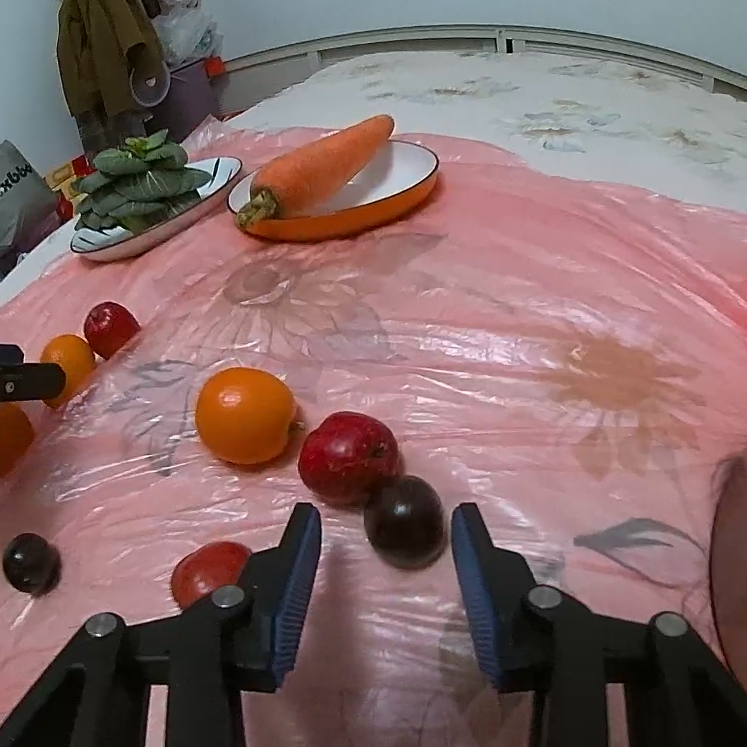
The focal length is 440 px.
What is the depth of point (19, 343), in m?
0.247
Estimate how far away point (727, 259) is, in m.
0.203
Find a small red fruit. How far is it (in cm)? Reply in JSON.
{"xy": [208, 568], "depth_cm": 11.5}
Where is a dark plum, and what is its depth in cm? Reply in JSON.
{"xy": [403, 523], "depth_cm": 12.6}
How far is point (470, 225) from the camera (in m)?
0.258
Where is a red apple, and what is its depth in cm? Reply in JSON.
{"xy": [349, 458], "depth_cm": 13.9}
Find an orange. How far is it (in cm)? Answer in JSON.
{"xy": [245, 415], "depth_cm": 15.4}
